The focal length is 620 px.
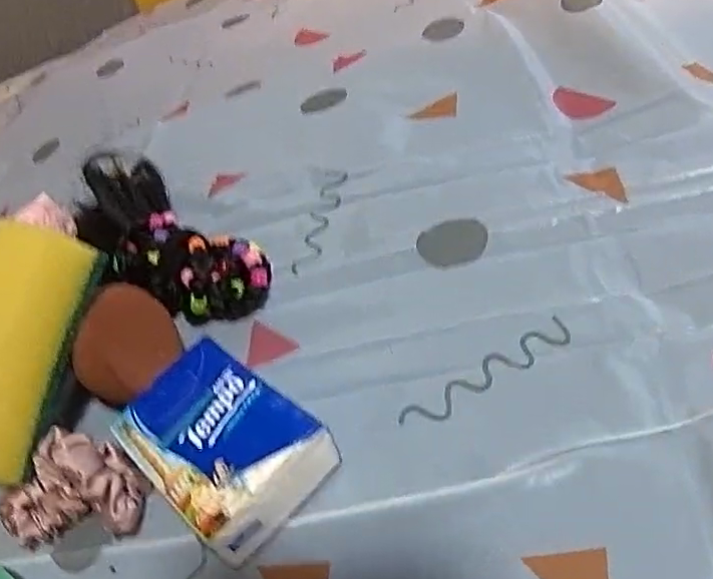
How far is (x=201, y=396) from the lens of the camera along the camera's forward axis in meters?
0.208

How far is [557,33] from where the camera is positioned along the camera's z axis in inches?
13.48

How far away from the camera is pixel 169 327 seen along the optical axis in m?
0.249

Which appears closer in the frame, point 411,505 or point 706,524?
point 706,524

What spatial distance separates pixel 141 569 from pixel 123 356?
8.1cm

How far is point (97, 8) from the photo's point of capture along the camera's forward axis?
2.849 ft

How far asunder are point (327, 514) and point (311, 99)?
0.922 feet

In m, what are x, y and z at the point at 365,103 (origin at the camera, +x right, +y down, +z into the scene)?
(0.004, -0.114, 0.365)

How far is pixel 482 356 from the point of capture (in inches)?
8.57

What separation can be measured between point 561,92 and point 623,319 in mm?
159

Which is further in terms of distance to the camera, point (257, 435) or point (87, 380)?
point (87, 380)

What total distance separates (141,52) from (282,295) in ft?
1.490

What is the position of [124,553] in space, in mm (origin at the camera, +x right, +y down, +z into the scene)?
(-87, 93, 200)

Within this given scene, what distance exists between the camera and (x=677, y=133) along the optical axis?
0.872 feet

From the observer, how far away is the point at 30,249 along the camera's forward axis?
0.218 meters

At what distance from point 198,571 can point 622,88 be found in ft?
0.990

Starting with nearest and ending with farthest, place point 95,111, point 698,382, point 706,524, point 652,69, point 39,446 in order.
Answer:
1. point 706,524
2. point 698,382
3. point 39,446
4. point 652,69
5. point 95,111

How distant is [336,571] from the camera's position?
17.6 cm

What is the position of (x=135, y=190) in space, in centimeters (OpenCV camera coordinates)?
(-11.6, -5.6, 31.1)

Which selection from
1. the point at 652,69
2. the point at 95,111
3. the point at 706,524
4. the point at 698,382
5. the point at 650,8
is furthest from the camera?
the point at 95,111

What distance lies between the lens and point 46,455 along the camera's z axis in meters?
0.215

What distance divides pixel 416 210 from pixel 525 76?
12.4cm

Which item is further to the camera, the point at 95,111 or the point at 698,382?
the point at 95,111
